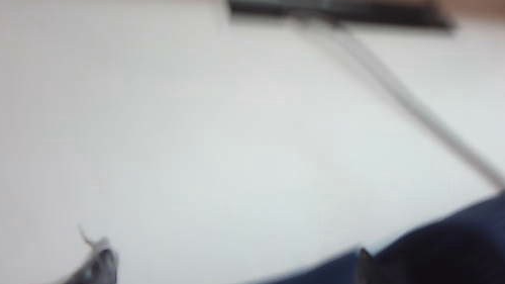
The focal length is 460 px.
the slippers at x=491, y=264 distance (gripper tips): 218 mm
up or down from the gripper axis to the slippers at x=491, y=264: down
